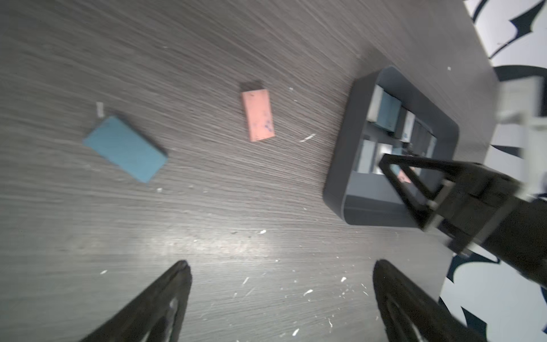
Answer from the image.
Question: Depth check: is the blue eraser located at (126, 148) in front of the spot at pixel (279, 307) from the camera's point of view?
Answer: Yes.

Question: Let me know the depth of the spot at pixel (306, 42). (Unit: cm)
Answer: About 20.8 centimeters.

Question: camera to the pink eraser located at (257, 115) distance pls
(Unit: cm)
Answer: Somewhere near 18.5 centimeters.

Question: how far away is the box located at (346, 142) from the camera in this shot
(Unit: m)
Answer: I'd say 0.238 meters.

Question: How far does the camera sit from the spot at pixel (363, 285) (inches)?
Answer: About 14.1 inches.

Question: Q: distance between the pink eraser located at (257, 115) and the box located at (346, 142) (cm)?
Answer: About 11.9 centimeters, straight-line.

